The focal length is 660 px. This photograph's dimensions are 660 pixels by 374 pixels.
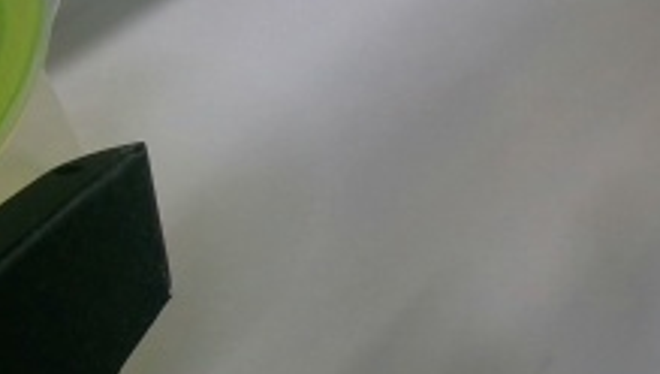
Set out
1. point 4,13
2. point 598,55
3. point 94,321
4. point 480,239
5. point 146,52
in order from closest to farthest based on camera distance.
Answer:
point 94,321
point 4,13
point 480,239
point 598,55
point 146,52

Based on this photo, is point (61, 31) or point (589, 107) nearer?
point (589, 107)

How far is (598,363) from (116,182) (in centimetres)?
10.1

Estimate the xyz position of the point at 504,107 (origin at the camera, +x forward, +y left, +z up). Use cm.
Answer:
(17.3, -4.8, 2.2)

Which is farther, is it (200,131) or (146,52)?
(146,52)

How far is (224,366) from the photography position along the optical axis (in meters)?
0.147

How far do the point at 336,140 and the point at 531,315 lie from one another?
6.9 centimetres

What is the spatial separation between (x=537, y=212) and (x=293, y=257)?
0.060m

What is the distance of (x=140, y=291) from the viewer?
9.5cm

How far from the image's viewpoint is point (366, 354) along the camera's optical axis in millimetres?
142

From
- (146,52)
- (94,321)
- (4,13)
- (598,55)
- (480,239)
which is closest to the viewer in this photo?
(94,321)

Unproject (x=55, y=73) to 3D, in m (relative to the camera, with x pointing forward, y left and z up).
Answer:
(0.209, 0.081, 0.034)

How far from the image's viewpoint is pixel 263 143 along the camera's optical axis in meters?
0.180

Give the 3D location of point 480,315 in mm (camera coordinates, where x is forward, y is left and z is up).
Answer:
(142, -34, -28)

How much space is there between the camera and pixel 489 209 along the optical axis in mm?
156

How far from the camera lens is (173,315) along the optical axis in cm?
15.6

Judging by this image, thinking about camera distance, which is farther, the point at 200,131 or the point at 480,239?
the point at 200,131

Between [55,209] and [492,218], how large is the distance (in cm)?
10.3

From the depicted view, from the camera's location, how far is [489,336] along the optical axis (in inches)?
5.48

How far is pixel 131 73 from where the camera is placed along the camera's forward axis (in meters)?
0.204

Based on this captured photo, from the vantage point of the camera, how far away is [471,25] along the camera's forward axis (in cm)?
19.2

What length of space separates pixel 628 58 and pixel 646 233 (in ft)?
0.186

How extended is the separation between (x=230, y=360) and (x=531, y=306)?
67 millimetres
